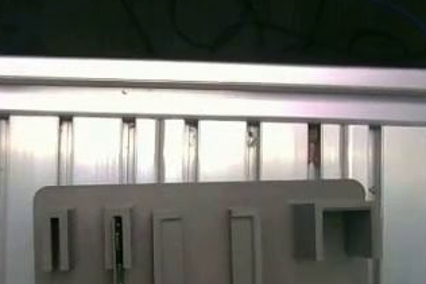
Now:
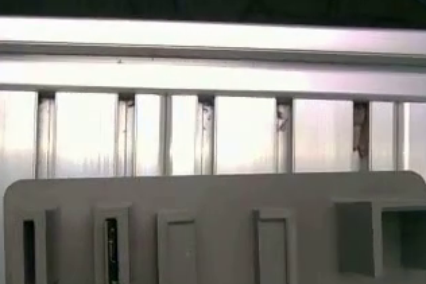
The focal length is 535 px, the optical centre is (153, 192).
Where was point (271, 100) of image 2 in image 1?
[243, 122]
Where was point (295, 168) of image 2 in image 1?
[262, 177]
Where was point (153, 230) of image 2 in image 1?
[149, 225]
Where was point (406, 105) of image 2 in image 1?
[350, 127]
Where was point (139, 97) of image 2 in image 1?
[138, 121]
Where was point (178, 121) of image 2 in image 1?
[169, 139]
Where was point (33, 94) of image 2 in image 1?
[55, 119]
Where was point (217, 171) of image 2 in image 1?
[200, 179]
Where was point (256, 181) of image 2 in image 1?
[230, 187]
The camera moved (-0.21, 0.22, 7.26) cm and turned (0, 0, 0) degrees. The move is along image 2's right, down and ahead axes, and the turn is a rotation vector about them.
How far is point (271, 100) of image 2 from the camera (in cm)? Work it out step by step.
Same point in image 1: (243, 122)
Lens distortion: small
With the camera's turn undone = (243, 122) rotated by (0, 0, 0) degrees = (243, 122)
Shift in x = 243 − 271 = -28 px
Pixels from centre = 243 − 153 = 90 px
Depth = (focal length × move right − pixels from centre × move ahead) / shift = (535 × (-0.21) − 90 × 7.26) / (-28) = (-112.35 − 653.4) / (-28) = -765.75 / (-28) = 27.3 cm
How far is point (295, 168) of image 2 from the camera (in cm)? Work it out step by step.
Same point in image 1: (262, 177)
Lens distortion: small
With the camera's turn undone = (262, 177) rotated by (0, 0, 0) degrees = (262, 177)
Shift in x = 262 − 295 = -33 px
Pixels from centre = 262 − 153 = 109 px
Depth = (focal length × move right − pixels from centre × move ahead) / shift = (535 × (-0.21) − 109 × 7.26) / (-33) = (-112.35 − 791.34) / (-33) = -903.69 / (-33) = 27.4 cm
